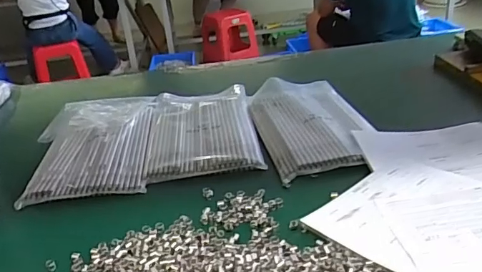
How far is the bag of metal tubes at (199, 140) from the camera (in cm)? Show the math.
Edges: (145, 165), (261, 150)
Real span ≈ 21.0 cm
Span in the image = √((261 − 145)² + (165 − 150)²) = 117 px
Focal length ≈ 460 px
Depth = focal length × real span / span in the image = 460 × 21.0 / 117 = 82.6 cm
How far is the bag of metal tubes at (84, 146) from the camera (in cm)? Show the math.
Edges: (14, 203), (146, 185)
Real span ≈ 23.3 cm
Span in the image = √((146 − 14)² + (203 − 185)²) = 133 px
Depth = focal length × real span / span in the image = 460 × 23.3 / 133 = 80.6 cm
